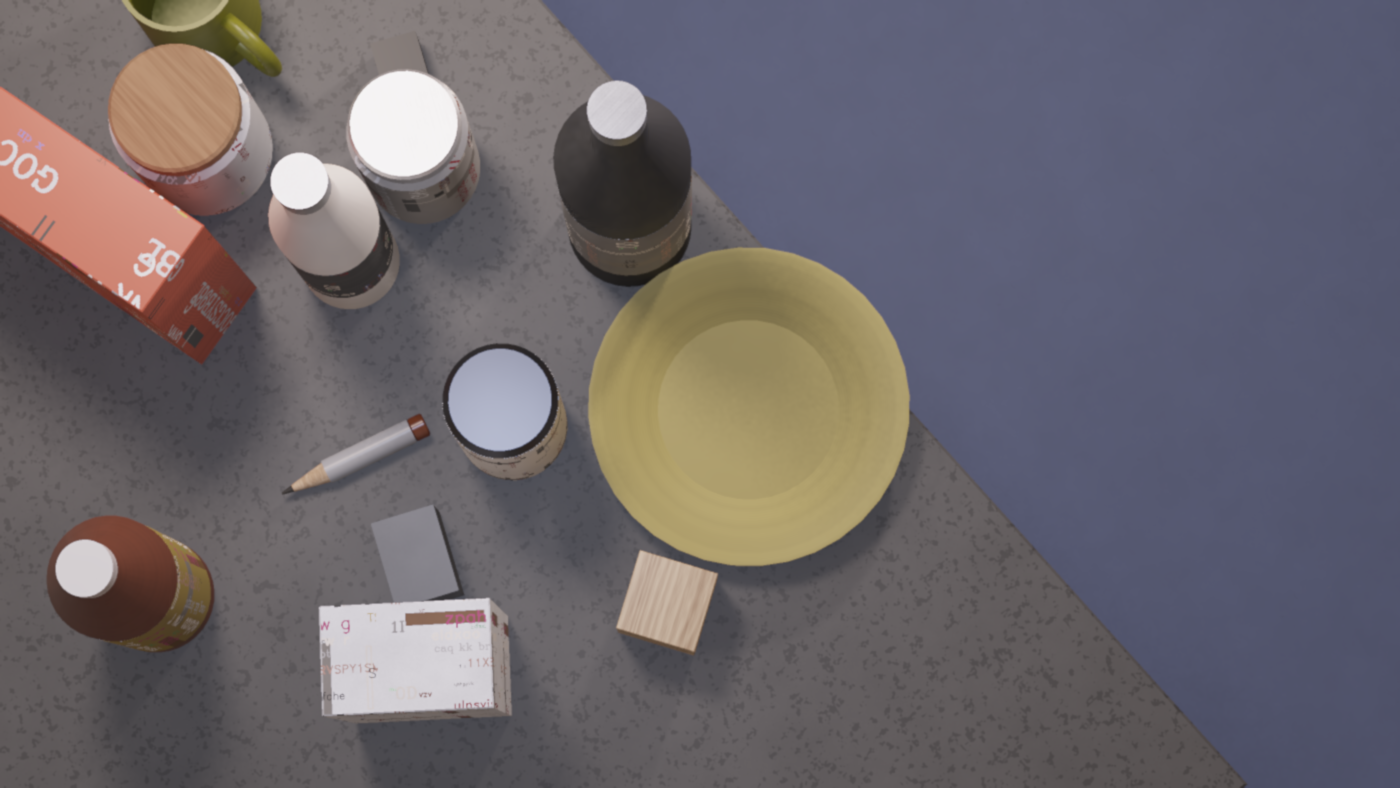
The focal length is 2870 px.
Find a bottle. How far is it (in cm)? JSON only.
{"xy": [129, 585], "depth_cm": 155.1}
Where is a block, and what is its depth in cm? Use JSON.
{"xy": [417, 557], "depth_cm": 168.7}
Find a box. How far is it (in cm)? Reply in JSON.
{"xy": [415, 661], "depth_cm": 156.5}
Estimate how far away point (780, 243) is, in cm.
253.0
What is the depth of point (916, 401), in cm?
251.1
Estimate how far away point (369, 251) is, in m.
1.637
